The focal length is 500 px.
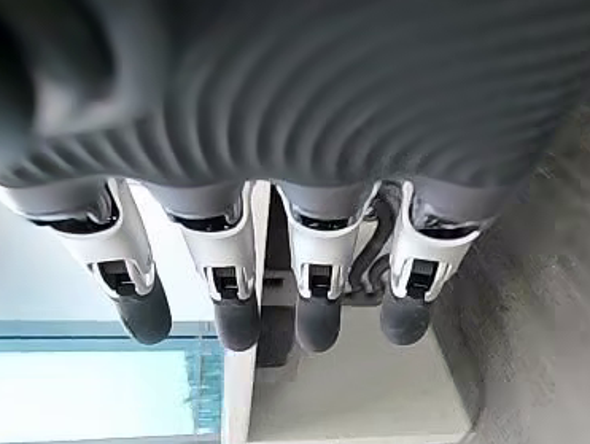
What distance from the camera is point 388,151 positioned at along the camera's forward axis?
2.78 inches

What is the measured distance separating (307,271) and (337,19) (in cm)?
9.5

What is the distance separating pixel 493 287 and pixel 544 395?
0.30 metres

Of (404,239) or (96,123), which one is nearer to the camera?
(96,123)

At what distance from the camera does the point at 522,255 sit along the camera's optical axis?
3.433 feet

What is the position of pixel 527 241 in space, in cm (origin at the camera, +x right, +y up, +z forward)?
(47.8, -4.1, 104.1)

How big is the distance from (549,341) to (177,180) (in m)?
1.00

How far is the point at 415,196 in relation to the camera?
10.1 cm

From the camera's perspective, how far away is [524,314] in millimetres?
1009

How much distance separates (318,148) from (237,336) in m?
0.11

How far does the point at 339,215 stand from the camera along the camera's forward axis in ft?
0.36

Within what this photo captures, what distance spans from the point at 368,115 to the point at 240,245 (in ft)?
0.25

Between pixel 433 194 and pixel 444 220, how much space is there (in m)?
0.01

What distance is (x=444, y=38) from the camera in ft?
0.18

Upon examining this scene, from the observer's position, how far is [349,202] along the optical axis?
0.11 m

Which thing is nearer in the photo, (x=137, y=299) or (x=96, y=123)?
(x=96, y=123)

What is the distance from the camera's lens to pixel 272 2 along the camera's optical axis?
53 mm

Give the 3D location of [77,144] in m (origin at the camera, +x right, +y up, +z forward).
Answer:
(-0.027, 0.009, 0.066)

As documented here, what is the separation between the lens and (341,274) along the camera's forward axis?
5.74 inches

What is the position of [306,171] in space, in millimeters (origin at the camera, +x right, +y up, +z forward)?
(2, 7, 74)

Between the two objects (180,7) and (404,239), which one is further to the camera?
(404,239)
